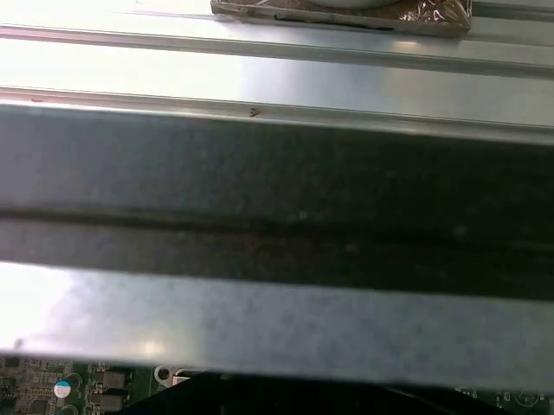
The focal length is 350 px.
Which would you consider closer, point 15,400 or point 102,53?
point 15,400

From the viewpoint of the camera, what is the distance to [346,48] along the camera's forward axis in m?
0.21

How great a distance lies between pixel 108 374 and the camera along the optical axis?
0.16 metres

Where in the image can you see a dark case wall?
[277, 191]

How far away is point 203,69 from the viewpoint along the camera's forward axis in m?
0.21

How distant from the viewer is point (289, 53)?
0.21m

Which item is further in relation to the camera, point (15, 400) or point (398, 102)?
point (398, 102)

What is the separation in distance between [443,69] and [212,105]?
14.5 cm

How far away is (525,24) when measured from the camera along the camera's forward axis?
0.702 feet

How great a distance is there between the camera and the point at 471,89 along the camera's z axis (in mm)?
209

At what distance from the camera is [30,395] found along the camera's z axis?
16.5 cm

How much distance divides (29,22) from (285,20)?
15.8 centimetres

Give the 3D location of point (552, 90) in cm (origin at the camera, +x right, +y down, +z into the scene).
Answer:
(17.0, -7.4, 20.8)

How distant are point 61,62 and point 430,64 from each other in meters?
0.23

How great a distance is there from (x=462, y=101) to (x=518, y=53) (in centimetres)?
4.8

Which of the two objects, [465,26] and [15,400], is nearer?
[15,400]

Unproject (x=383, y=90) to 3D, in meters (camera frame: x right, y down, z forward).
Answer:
(0.067, -0.074, 0.209)

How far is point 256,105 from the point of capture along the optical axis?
20.9 centimetres
